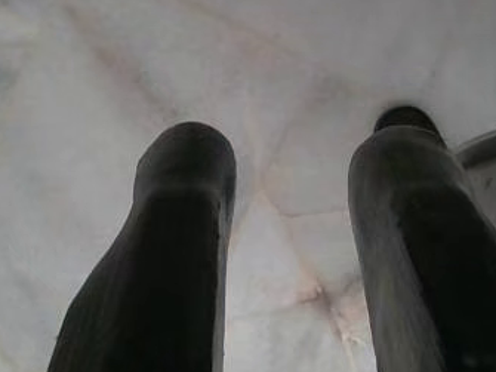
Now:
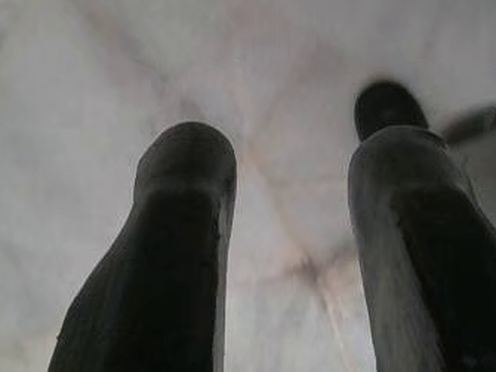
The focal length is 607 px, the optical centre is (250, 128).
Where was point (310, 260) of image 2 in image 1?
[323, 289]
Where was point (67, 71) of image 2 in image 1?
[79, 108]
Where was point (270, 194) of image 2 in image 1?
[281, 225]
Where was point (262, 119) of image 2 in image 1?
[272, 150]
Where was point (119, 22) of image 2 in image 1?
[129, 59]
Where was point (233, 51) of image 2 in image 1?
[241, 84]
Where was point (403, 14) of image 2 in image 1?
[408, 43]
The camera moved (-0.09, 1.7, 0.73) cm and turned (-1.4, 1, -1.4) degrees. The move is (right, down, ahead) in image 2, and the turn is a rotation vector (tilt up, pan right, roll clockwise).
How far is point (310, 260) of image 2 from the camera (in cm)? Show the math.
In image 1: (323, 289)
Lens distortion: small
With the camera's turn undone = (323, 289) rotated by (1.4, -1, 1.4) degrees = (308, 275)
Disparity in y = 275 - 260 = 15 px
Pixels from centre = 275 - 128 = 147 px
Depth = (focal length * move down - pixels from centre * move ahead) / disparity = (607 * 1.7 - 147 * 0.73) / 15 = (1031.9 - 107.31) / 15 = 924.59 / 15 = 61.6 cm
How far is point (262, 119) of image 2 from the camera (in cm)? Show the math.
In image 1: (272, 150)
Lens distortion: small
With the camera's turn undone = (272, 150) rotated by (1.4, -1, 1.4) degrees = (261, 136)
Disparity in y = 136 - 119 = 17 px
Pixels from centre = 136 - 128 = 8 px
Depth = (focal length * move down - pixels from centre * move ahead) / disparity = (607 * 1.7 - 8 * 0.73) / 17 = (1031.9 - 5.84) / 17 = 1026.06 / 17 = 60.4 cm
